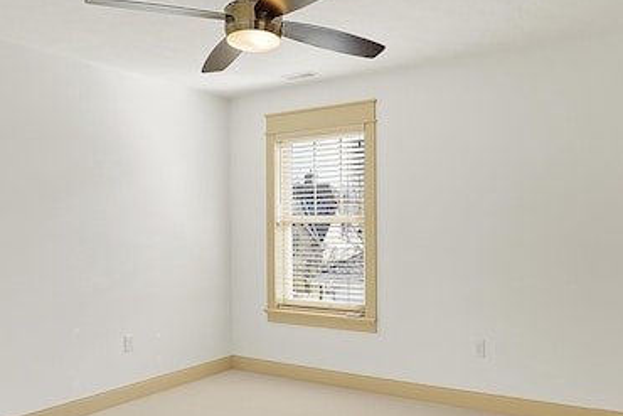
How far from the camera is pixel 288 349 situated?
531cm

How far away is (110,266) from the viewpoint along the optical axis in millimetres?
4680

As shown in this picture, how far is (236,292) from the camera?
5703 millimetres

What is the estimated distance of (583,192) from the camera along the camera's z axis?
12.7ft

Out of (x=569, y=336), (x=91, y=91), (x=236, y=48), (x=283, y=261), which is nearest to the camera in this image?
(x=236, y=48)

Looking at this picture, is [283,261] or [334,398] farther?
[283,261]

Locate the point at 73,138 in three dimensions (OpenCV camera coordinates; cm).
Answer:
(-168, -48, 444)

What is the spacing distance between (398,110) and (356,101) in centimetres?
39

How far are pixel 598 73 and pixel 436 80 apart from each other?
1.15 m

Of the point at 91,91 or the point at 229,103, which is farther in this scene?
the point at 229,103

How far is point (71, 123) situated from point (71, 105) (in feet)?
0.43

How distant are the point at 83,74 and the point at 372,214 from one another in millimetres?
2368

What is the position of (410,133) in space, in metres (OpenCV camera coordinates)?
(0.77, -0.57, 4.62)

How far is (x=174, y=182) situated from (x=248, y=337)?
62.1 inches

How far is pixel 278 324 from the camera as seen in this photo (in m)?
5.39

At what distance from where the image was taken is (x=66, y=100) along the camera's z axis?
440 centimetres

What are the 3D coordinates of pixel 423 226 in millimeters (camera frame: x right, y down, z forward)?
(865, 144, 4542)

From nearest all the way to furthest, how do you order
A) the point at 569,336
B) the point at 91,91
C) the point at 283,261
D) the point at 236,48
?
the point at 236,48 → the point at 569,336 → the point at 91,91 → the point at 283,261

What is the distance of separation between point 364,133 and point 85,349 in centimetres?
266

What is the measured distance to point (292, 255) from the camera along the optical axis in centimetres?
547

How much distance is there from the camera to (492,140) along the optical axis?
422cm

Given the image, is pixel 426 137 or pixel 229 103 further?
pixel 229 103

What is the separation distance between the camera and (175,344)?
5.18m
